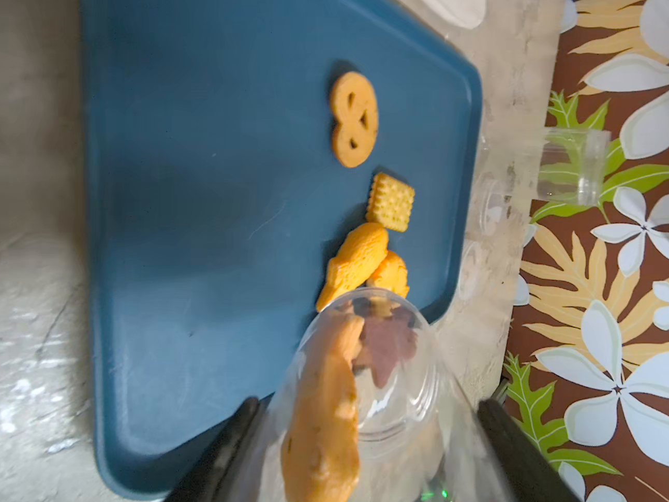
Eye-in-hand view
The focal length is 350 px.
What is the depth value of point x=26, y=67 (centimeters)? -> About 10.5 centimeters.
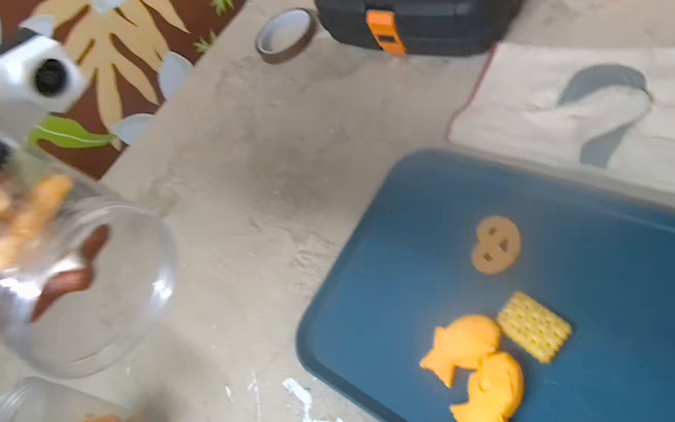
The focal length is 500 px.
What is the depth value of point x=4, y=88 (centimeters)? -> About 29.1 centimeters.
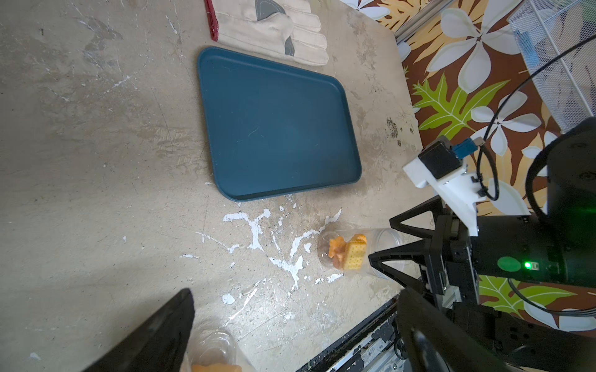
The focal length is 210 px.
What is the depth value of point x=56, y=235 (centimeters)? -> About 19.7 centimeters.
